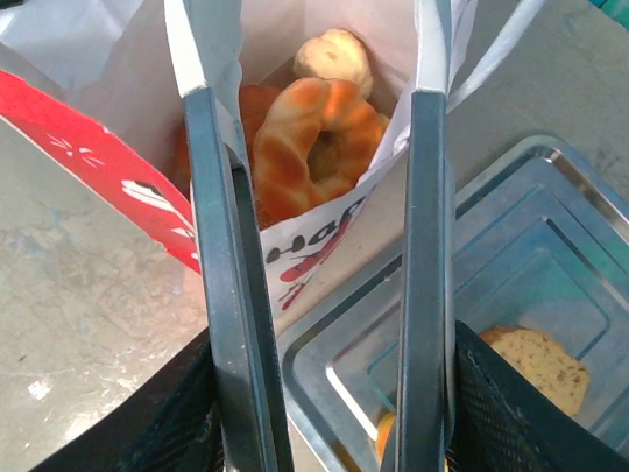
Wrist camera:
Of the tray at (608, 263) and the bag at (66, 117), the object farther from the gripper's fingertips is the tray.
The bag at (66, 117), as compared with the round bun, is found further to the left in the image.
the bag at (66, 117) is the destination; in depth from the camera, the round bun goes closer
